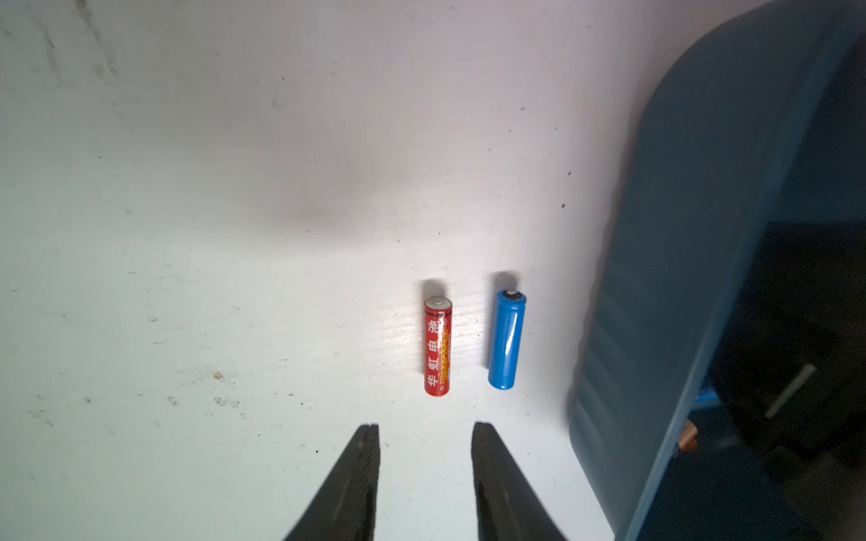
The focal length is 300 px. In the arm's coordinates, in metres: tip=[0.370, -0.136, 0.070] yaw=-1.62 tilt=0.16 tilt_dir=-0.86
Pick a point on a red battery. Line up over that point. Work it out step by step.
Red battery: at (437, 305)
Where the gripper would land: (415, 329)
Offset right in the image ≈ 0.010 m
Offset up in the image ≈ 0.017 m
Image right, in the arm's axes = (cos(yaw), sin(yaw)) = (cos(-1.62), sin(-1.62)) = (-0.049, -0.999)
Image up, in the arm's axes = (-sin(yaw), cos(yaw)) = (0.999, -0.049)
Move = offset right × image right + offset up × image up = 0.010 × (-0.049, -0.999) + 0.017 × (0.999, -0.049) = (0.016, -0.011) m
Target = tip + move = (0.370, -0.136) + (0.016, -0.011) = (0.386, -0.147) m
Length of the move = √(0.016² + (-0.011)²) = 0.019 m
Already lined up (within 0.02 m)? 0.019 < 0.02, so yes
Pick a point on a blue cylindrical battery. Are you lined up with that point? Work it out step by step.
Blue cylindrical battery: at (509, 297)
Where the gripper would land: (415, 329)
Offset right in the image ≈ 0.044 m
Offset up in the image ≈ 0.018 m
Image right, in the arm's axes = (cos(yaw), sin(yaw)) = (cos(-1.62), sin(-1.62)) = (-0.049, -0.999)
Image up, in the arm's axes = (-sin(yaw), cos(yaw)) = (0.999, -0.049)
Move = offset right × image right + offset up × image up = 0.044 × (-0.049, -0.999) + 0.018 × (0.999, -0.049) = (0.016, -0.045) m
Target = tip + move = (0.370, -0.136) + (0.016, -0.045) = (0.386, -0.181) m
Length of the move = √(0.016² + (-0.045)²) = 0.048 m
Lined up (within 0.02 m)? 0.048 ≥ 0.02, so no
